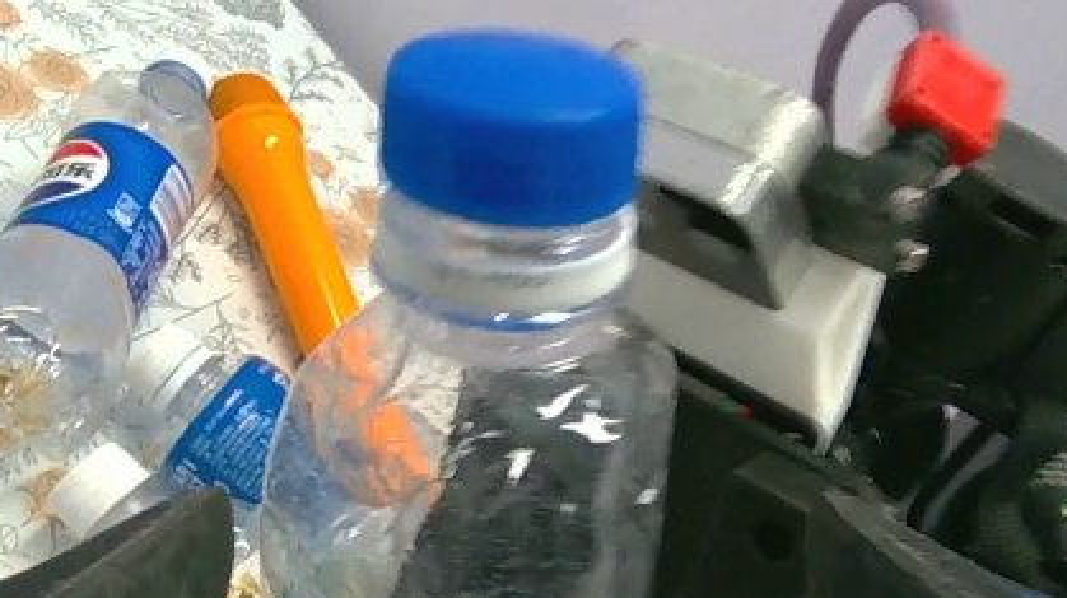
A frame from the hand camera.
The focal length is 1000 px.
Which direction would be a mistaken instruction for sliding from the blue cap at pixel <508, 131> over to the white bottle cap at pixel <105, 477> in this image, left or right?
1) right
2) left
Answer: 1)
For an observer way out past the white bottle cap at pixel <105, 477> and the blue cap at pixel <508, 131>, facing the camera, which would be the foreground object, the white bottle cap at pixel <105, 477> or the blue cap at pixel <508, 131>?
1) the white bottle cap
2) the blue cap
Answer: 1)
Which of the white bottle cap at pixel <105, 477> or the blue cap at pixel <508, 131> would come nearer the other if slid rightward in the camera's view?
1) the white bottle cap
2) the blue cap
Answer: 1)
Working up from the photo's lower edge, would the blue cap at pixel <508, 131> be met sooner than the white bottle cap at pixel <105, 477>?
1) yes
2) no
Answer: 2)
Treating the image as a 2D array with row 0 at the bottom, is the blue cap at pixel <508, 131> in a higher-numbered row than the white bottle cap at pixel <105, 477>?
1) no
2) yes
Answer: 2)
